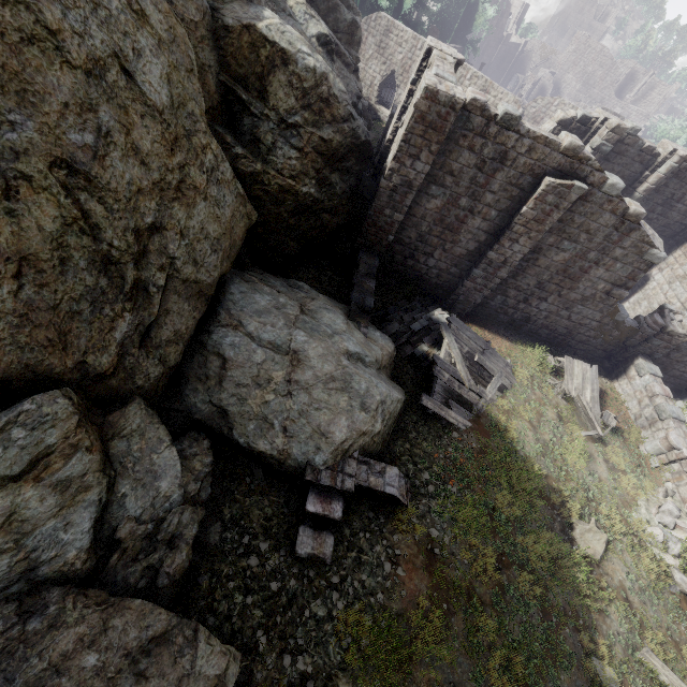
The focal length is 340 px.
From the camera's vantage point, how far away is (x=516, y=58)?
69.5 m

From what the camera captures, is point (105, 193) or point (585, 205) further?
point (585, 205)

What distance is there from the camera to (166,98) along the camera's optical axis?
23.9 ft

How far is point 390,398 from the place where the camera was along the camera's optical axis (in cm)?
966

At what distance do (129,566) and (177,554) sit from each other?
776mm

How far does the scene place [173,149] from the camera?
25.1 feet

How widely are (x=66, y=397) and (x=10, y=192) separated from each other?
3.22 metres

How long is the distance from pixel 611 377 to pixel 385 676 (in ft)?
57.0

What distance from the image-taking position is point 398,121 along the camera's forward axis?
588 inches

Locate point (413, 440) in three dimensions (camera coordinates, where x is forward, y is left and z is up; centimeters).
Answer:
(1098, -225, -310)

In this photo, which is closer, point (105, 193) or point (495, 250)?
point (105, 193)

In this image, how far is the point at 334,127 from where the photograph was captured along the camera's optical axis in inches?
440

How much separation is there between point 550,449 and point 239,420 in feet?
36.7

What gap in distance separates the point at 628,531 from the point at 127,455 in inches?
600

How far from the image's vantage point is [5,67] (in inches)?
195

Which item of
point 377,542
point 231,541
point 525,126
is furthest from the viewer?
point 525,126

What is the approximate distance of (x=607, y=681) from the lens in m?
8.20

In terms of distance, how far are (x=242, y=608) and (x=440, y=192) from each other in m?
13.5

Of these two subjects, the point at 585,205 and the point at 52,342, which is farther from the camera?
the point at 585,205

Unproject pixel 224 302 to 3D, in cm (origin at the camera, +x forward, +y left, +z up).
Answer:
(993, 343, 119)

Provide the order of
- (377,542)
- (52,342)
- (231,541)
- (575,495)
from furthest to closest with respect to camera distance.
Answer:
(575,495)
(377,542)
(231,541)
(52,342)

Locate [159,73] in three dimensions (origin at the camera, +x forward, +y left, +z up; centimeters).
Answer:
(702, 376, 552)

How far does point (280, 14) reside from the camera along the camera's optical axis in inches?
431
